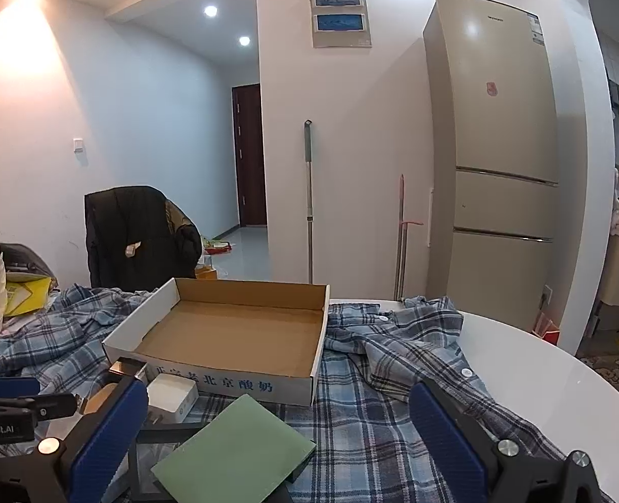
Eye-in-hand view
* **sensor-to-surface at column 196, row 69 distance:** 3.11 m.
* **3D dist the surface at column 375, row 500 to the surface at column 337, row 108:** 1.71 m.
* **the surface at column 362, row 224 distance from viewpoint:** 1.70 m.
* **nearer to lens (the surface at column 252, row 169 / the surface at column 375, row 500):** The surface at column 375, row 500.
